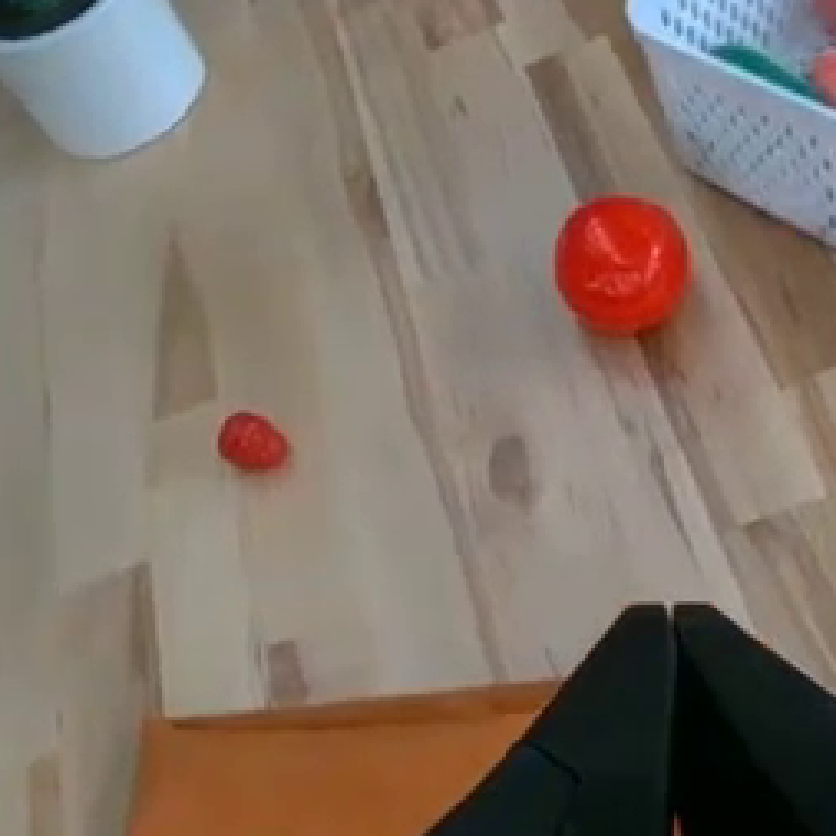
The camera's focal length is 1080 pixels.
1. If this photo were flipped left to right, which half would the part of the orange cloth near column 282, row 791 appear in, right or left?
Right
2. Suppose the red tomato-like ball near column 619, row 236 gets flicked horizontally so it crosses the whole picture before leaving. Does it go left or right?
Left
